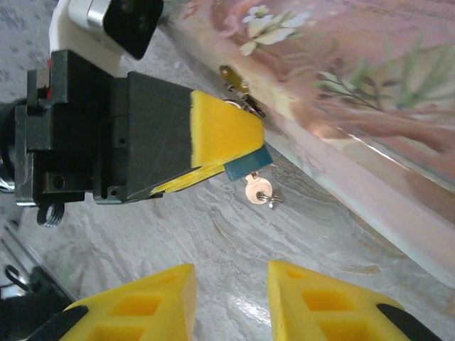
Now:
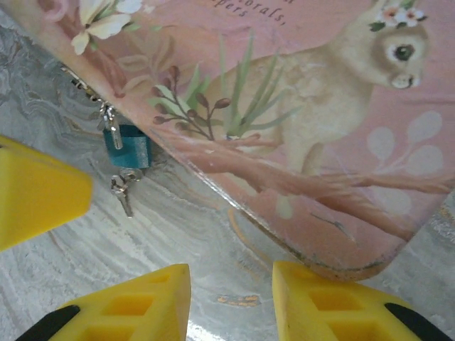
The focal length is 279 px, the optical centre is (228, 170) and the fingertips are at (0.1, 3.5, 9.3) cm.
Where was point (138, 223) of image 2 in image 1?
[278, 217]
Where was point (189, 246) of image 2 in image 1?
[319, 231]
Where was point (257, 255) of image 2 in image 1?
[373, 235]
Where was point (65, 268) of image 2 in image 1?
[229, 250]
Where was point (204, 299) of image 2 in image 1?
[334, 269]
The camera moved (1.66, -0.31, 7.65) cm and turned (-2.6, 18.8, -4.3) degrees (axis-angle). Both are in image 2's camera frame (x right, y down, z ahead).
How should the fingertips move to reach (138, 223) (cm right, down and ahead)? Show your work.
In image 1: (278, 217)
Lens distortion: small
Corrected for the turn = (278, 217) rotated by (2.6, -18.8, 4.3) degrees = (182, 204)
Disparity in x = 182 - 138 = 44 px
Pixels from centre = 182 - 228 = -46 px
Depth = (focal length · move right - pixels from centre · move ahead) / disparity = (279 · 1.66 - (-46) · 7.65) / 44 = (463.14 - (-351.9)) / 44 = 815.04 / 44 = 18.5 cm
Right of the camera = (x - centre x) · depth / focal length = (138 - 228) · 18.5 / 279 = -6.0 cm
Down from the camera = (y - centre y) · depth / focal length = (223 - 170) · 18.5 / 279 = 3.5 cm
Offset = (right, down, depth) - fingertips = (-6.0, 3.5, 18.5) - (0.1, 3.5, 9.3) = (-6.1, 0.0, 9.2) cm
Would closing now pinch that exact spot? no
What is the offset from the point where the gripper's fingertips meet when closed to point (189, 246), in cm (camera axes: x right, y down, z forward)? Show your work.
In image 1: (319, 231)
Lens distortion: small
Corrected for the turn = (319, 231) rotated by (2.6, -18.8, 4.3) degrees = (220, 218)
Disparity in x = 220 - 189 = 31 px
Pixels from centre = 220 - 228 = -8 px
Depth = (focal length · move right - pixels from centre · move ahead) / disparity = (279 · 1.66 - (-8) · 7.65) / 31 = (463.14 - (-61.2)) / 31 = 524.34 / 31 = 16.9 cm
Right of the camera = (x - centre x) · depth / focal length = (189 - 228) · 16.9 / 279 = -2.4 cm
Down from the camera = (y - centre y) · depth / focal length = (246 - 170) · 16.9 / 279 = 4.6 cm
Offset = (right, down, depth) - fingertips = (-2.4, 4.6, 16.9) - (0.1, 3.5, 9.3) = (-2.5, 1.1, 7.6) cm
Would closing now pinch that exact spot? no
